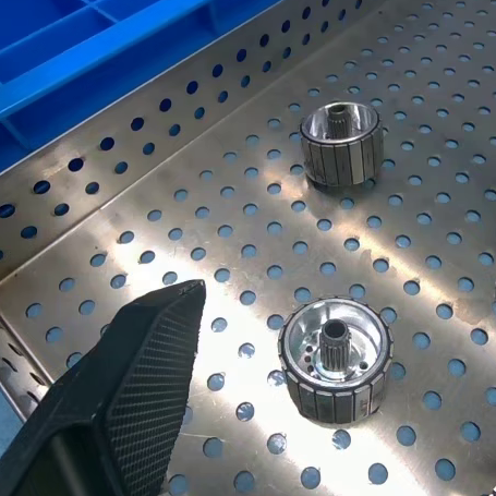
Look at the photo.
Tell me how wide the metal rollers is. (Unit: inches)
Answer:
In reality, the metal rollers is 1.5 inches wide.
Can you tell how far the metal rollers is from the camera, in inches?
Answer:
The metal rollers has a depth from the camera of 5.7 inches.
